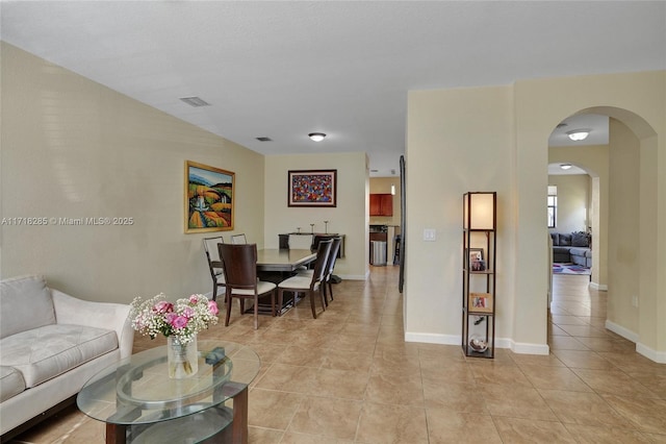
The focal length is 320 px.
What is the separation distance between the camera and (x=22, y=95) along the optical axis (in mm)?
2576

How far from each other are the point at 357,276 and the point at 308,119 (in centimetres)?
353

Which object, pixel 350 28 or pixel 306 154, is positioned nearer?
pixel 350 28

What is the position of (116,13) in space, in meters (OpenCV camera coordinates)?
(-1.42, -1.36, 2.11)

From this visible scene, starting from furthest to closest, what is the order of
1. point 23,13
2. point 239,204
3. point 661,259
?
point 239,204
point 661,259
point 23,13

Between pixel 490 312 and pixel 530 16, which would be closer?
pixel 530 16

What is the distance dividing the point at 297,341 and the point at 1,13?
3.43 meters

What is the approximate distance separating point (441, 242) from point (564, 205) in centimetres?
917

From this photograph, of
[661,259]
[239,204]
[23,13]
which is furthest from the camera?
[239,204]

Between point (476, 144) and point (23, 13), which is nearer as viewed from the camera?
point (23, 13)

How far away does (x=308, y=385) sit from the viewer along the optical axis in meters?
2.52

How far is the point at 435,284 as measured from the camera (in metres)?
3.39

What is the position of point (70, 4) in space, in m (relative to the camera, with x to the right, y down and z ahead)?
(-1.65, -1.37, 2.03)

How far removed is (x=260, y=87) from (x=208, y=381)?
9.06ft

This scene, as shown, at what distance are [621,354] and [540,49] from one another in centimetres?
290

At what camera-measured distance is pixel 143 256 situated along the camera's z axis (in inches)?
150

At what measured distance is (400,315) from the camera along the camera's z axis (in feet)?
14.3

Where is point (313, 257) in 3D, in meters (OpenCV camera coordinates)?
(-0.28, 0.52, 4.66)

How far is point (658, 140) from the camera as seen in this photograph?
294cm

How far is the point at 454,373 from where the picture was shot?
271 cm

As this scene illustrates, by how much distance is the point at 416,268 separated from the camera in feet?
11.2

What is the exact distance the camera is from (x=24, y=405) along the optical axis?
1.81m

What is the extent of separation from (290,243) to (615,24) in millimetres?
4947
